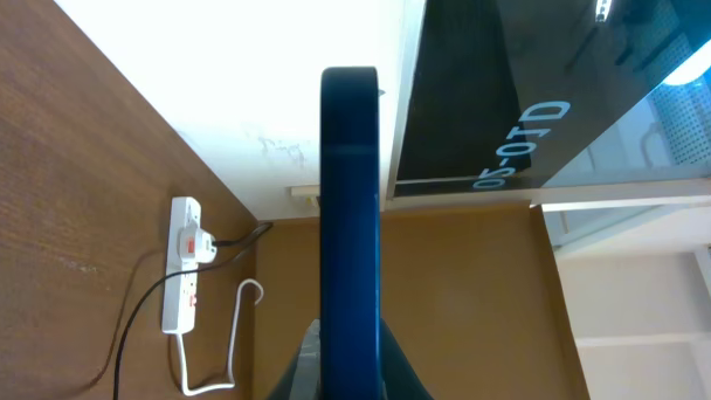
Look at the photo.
> Depth estimate for the phone located at (350, 226), please. I need it in mm. Leave out the unit.
68
> Depth estimate for pixel (214, 283), please. I need it in mm. Leave out the unit.
739
> Depth estimate for pixel (430, 177), please. I need it in mm. Leave out the unit.
971
> Depth estimate for the socket located at (181, 301), please. I need it in mm. Leave out the unit.
556
> Depth estimate for pixel (526, 233), please. I need it in mm. Leave out the unit.
1024
> Depth estimate for pixel (423, 226), please. I need it in mm. Leave out the unit.
1043
